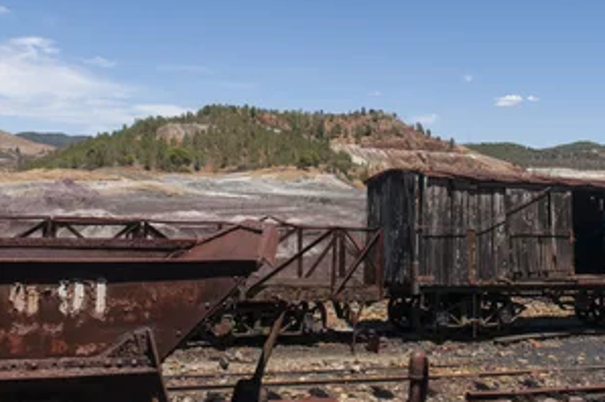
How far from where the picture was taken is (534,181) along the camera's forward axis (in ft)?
59.8

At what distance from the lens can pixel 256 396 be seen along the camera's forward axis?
17.9ft

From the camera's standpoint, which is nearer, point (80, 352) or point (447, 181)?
point (80, 352)

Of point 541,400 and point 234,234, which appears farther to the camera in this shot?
point 541,400

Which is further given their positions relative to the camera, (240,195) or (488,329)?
(240,195)

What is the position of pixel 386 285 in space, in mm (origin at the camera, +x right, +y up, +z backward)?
(1859, -1833, -17931)

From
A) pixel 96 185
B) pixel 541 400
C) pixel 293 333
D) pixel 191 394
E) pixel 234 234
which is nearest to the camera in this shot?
pixel 234 234

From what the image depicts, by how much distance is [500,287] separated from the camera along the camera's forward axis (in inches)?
692

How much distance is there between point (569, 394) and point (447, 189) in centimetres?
1040

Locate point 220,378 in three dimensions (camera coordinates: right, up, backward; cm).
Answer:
(-111, -243, -1157)

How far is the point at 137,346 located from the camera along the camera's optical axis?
4611mm

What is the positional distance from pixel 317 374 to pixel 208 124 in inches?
1453

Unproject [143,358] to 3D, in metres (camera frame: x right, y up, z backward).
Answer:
(-0.85, -0.84, -4.53)

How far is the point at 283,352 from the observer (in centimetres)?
1538

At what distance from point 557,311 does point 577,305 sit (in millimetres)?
3311

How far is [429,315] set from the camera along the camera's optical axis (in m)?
17.9

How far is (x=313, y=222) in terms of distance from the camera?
26.5 meters

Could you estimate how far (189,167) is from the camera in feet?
128

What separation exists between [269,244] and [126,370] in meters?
1.19

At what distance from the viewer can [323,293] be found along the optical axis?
49.7 ft

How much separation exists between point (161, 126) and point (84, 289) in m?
43.6

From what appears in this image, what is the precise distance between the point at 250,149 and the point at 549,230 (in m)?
26.4

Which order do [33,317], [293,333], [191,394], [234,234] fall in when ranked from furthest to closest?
[293,333]
[191,394]
[234,234]
[33,317]
